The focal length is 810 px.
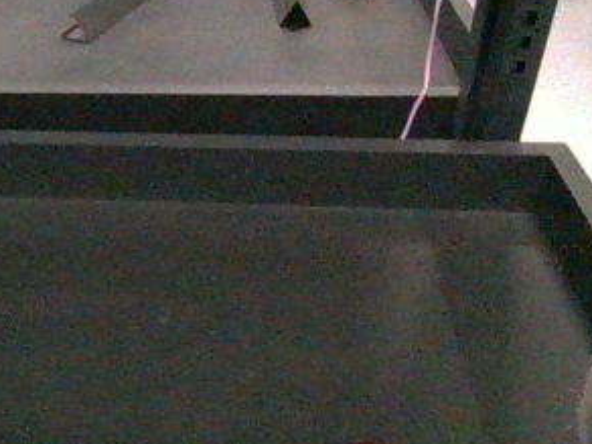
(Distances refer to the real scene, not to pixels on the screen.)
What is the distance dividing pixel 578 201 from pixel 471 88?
0.157m

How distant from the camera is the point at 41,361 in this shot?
63.1cm

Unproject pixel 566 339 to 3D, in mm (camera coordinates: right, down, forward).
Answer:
(226, 99, 721)

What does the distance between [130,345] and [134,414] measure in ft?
0.266

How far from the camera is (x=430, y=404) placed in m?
0.635

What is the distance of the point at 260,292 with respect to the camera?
732 millimetres

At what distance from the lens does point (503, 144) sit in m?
0.845

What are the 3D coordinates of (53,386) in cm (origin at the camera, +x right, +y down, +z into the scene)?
(-18.7, 12.7, 60.7)

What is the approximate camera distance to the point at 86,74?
1051 mm

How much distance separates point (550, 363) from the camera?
69.5 centimetres

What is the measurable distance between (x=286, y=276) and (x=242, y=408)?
0.574 feet

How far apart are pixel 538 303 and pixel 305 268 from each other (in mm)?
209

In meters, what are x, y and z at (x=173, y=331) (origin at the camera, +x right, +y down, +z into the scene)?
(-0.104, 0.093, 0.678)

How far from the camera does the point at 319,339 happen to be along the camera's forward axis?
2.257ft

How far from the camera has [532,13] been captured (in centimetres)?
78.1

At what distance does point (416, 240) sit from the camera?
820mm
